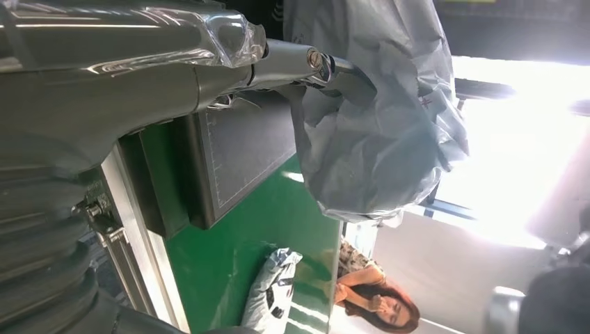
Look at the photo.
What's the distance from my viewpoint to the spot at column 447, row 22? -> Around 367 mm.
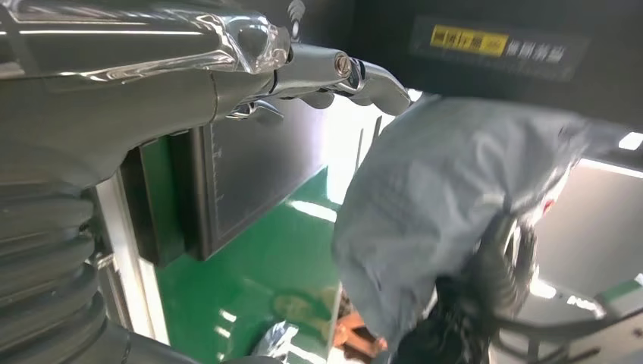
What's the distance from my viewpoint to the spot at column 569, row 105? -> Around 376 mm.
